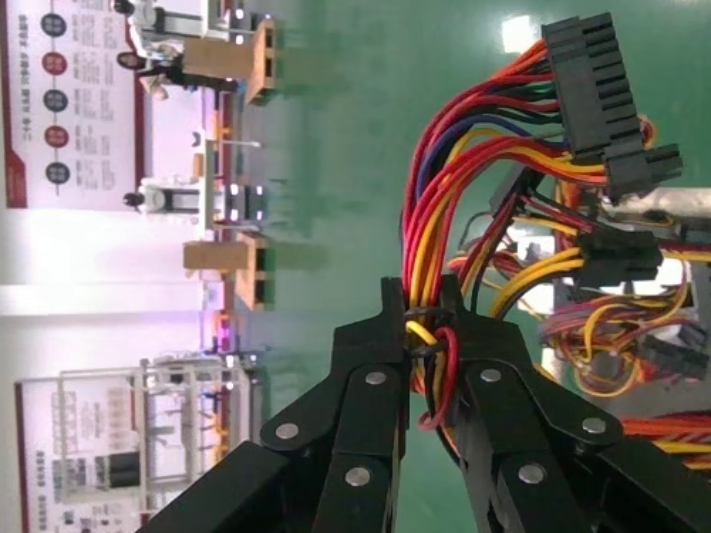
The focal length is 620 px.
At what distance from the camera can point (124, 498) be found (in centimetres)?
764.4

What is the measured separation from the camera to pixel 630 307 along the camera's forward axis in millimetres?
487

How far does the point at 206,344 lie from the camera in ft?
26.97

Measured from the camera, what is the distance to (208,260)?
7560 millimetres

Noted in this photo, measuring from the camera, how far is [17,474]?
7393 mm

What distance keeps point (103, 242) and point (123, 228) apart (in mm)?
294

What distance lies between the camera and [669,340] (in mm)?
495

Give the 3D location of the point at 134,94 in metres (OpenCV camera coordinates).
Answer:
(-2.748, -2.142, 7.900)

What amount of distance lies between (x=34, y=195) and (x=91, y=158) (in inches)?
31.10

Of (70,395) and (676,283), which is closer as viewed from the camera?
(676,283)

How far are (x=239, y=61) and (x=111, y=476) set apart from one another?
522.4 centimetres

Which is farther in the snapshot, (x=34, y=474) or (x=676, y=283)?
(x=34, y=474)

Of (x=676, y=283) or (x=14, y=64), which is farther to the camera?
(x=14, y=64)

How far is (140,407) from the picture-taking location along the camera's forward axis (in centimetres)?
762.8

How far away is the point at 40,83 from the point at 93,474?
4.73 metres

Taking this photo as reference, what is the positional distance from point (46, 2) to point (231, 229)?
11.094 feet

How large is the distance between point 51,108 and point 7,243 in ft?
5.54

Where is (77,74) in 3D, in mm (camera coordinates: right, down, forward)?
(-3335, -2306, 7641)

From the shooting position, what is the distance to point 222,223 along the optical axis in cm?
787.9

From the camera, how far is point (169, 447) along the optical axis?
25.400ft

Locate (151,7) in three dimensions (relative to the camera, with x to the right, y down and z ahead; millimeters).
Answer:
(-2252, -2867, 7037)
